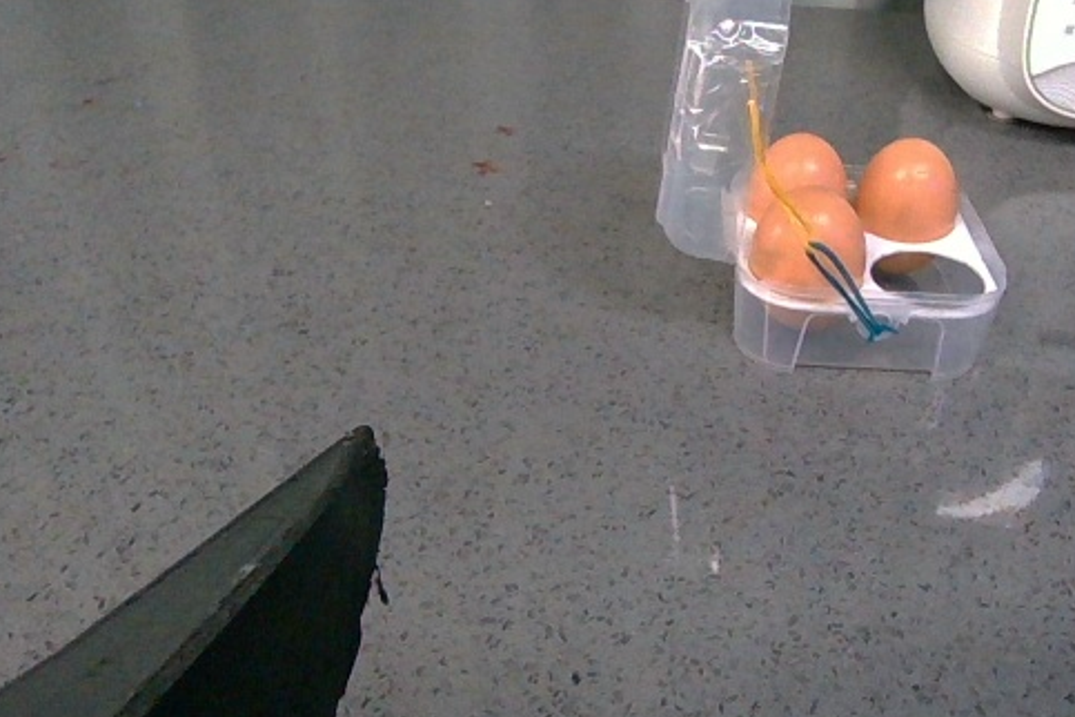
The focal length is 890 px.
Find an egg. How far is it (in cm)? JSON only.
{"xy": [906, 199], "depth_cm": 34.8}
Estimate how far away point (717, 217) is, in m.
0.333
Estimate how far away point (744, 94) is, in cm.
28.5
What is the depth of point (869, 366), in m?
0.332
